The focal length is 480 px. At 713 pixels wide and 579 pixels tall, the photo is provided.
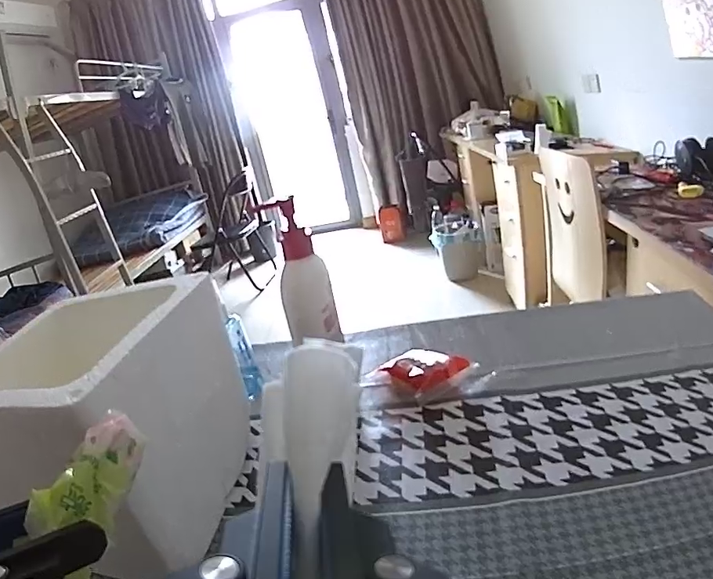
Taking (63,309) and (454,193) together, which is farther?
(454,193)

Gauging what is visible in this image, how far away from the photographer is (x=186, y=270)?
338.5 centimetres

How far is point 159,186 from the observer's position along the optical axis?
3.81 m

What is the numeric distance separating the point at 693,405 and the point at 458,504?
0.779 ft

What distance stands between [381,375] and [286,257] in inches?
6.08

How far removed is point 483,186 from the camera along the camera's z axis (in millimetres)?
2593

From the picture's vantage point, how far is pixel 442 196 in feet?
10.45

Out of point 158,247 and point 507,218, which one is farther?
point 158,247

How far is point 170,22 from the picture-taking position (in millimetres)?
3306

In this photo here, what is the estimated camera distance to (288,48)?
3580 millimetres

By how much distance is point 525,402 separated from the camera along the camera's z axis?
397 mm

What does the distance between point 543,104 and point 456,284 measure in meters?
1.26

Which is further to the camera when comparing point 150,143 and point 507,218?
point 150,143

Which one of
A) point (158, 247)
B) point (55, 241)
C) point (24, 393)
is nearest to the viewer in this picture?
point (24, 393)

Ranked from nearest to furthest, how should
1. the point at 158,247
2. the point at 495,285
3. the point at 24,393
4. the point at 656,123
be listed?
the point at 24,393 < the point at 656,123 < the point at 495,285 < the point at 158,247

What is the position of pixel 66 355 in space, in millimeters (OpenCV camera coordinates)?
(-253, 52, 365)

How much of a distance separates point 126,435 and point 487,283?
8.245 feet

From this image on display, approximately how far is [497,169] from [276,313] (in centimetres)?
142.2

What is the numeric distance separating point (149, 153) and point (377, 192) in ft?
6.35

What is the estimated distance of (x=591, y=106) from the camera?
1988mm

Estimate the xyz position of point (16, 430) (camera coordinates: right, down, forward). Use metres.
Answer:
(-0.194, 0.076, 0.215)

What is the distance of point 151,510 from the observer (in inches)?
9.47

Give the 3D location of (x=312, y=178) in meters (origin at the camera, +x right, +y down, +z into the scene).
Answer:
(-0.356, -0.939, 3.960)
